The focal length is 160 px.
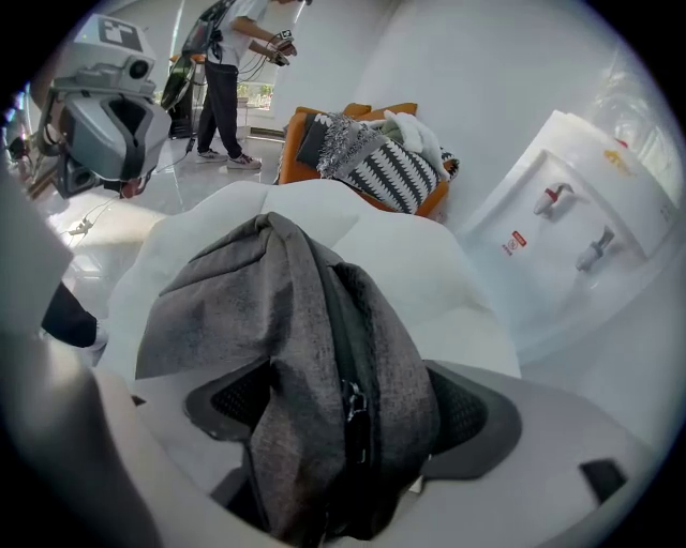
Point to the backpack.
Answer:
[288,310]

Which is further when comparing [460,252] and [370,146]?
[370,146]

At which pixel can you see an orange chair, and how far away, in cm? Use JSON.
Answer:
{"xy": [291, 145], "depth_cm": 38.7}

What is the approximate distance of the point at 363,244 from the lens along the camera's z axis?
0.888 ft

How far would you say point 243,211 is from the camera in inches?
13.55

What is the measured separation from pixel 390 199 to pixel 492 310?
498mm

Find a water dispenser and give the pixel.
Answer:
(567,214)

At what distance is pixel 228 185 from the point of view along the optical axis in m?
0.36

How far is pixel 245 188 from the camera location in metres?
0.35

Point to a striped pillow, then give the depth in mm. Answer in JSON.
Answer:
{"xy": [397, 171], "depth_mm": 467}

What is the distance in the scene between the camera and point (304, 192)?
335 millimetres

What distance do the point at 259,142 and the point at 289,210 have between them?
2.15 m

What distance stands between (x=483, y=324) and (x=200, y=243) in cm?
54.0

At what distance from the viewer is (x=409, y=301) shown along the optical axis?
0.621 feet

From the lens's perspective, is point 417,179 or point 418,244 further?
point 417,179

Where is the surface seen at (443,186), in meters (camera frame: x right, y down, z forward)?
(0.422, -0.385, 0.568)

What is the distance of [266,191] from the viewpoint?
0.36 meters

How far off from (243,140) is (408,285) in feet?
7.98

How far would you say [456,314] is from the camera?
0.535ft

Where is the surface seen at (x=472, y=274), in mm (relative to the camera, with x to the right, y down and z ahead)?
(169, -4, 180)

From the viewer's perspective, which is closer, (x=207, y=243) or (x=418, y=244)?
(x=418, y=244)

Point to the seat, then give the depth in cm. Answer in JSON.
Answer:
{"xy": [428, 279], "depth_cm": 19.2}
